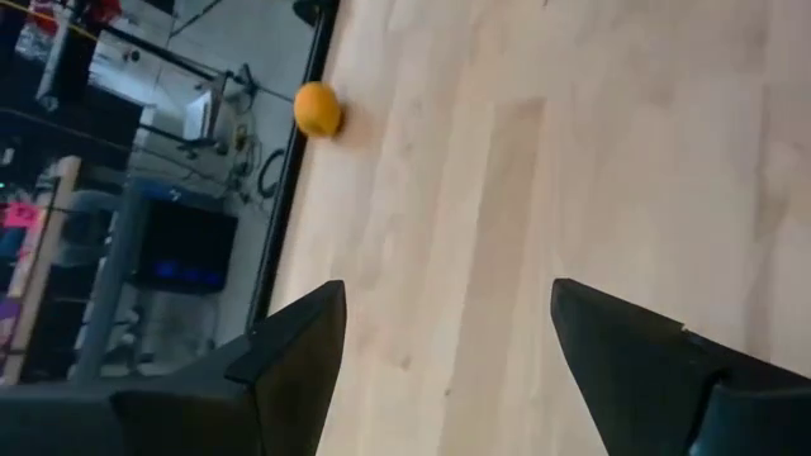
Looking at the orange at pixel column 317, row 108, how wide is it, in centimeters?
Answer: 5.6 centimeters
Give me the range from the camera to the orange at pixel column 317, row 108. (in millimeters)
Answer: 498 millimeters
